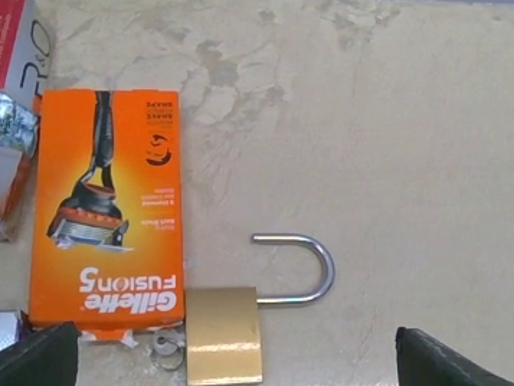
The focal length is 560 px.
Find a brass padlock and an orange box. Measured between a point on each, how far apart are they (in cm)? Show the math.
Brass padlock: at (222, 344), depth ≈ 37.4 cm
Orange box: at (107, 245), depth ≈ 37.9 cm
Gap in the image plane ≈ 10.2 cm
Depth gap = 37.9 − 37.4 = 0.5 cm
Total distance = √(gap in the image plane² + depth gap²) = √(10.2² + 0.5²) = 10.2 cm
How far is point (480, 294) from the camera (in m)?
0.431
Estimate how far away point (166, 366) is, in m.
0.380
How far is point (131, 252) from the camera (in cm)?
38.0
